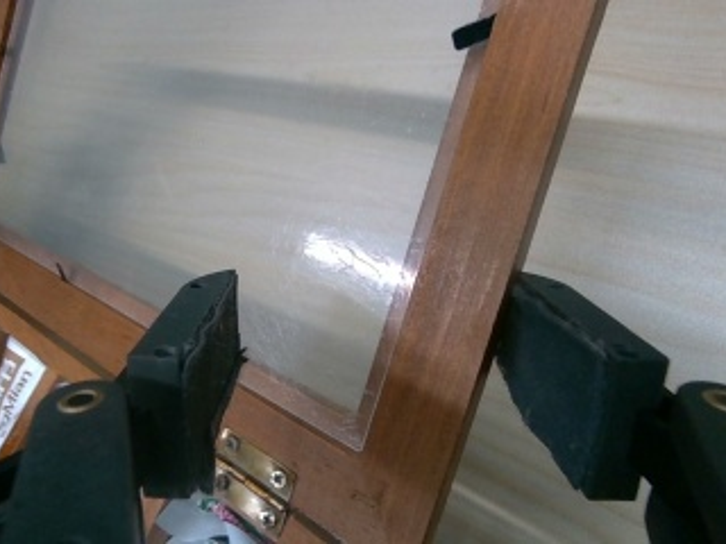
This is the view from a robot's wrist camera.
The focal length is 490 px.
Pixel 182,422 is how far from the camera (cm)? 7 centimeters
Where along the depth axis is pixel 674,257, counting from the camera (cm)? 15 centimeters
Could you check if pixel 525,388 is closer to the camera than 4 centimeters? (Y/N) N
